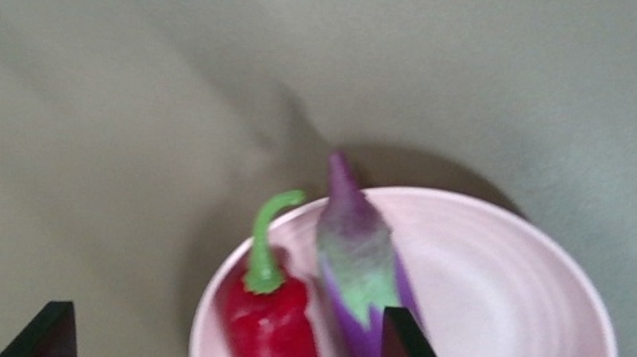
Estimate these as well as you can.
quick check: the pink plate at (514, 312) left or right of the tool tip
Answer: Right.
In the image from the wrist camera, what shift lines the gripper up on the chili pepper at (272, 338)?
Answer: Right by 0.015 m / down by 0.036 m.
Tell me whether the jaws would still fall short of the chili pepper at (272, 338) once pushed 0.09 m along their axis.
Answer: Nope.
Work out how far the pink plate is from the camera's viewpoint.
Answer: 0.254 m.
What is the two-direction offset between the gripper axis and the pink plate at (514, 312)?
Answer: Right by 0.134 m / down by 0.030 m.
